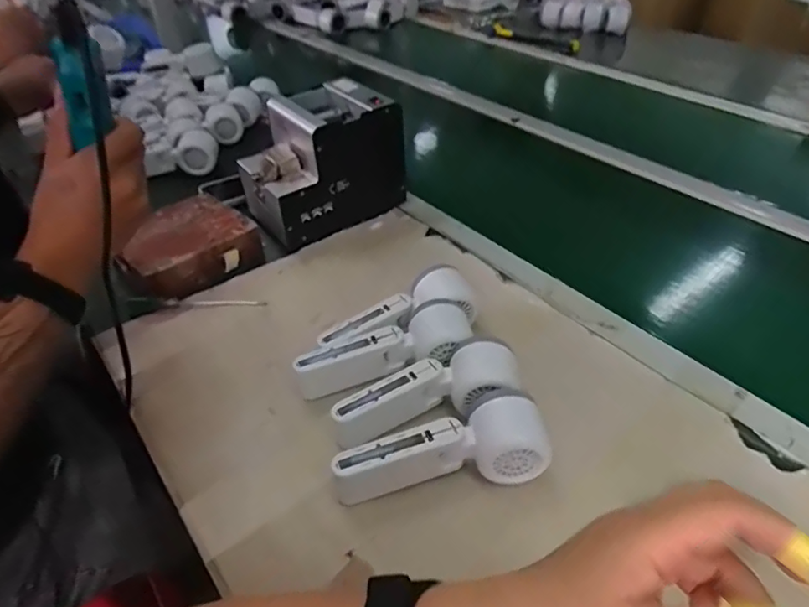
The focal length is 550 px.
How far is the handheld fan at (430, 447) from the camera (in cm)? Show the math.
Endpoints: (332, 473), (547, 430)
Real span ≈ 17.5 cm
Span in pixels = √((547 - 332)² + (473 - 430)²) = 219 px
Depth = focal length × real span / span in pixels = 550 × 17.5 / 219 = 43.9 cm
